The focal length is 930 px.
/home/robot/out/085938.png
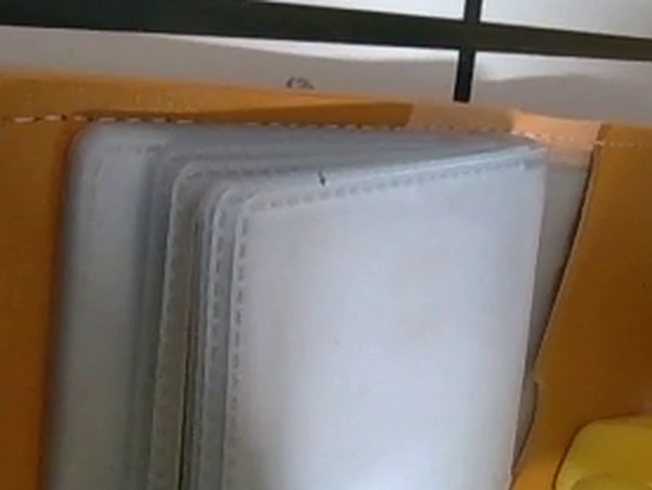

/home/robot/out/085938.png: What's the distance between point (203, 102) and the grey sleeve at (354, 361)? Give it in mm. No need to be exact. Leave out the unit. 31
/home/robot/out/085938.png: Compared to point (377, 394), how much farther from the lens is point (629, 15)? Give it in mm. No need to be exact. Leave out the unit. 57
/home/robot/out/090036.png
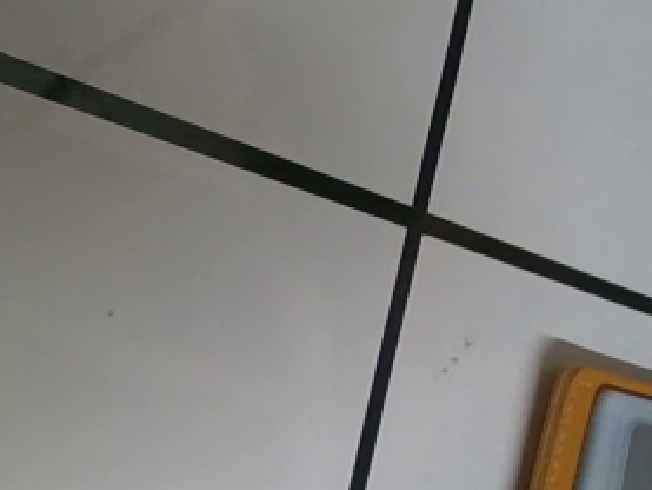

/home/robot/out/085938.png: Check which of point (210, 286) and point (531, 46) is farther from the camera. point (531, 46)
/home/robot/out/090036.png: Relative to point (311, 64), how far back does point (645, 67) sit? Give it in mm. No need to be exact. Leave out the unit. 56
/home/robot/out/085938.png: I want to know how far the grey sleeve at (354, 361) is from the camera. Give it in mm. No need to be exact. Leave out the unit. 97
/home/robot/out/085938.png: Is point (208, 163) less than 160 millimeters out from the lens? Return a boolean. true
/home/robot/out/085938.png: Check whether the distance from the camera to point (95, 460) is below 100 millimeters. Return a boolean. true
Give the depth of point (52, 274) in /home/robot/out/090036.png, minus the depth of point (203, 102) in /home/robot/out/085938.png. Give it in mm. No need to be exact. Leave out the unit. 36
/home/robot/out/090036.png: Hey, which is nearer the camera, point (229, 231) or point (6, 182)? point (6, 182)
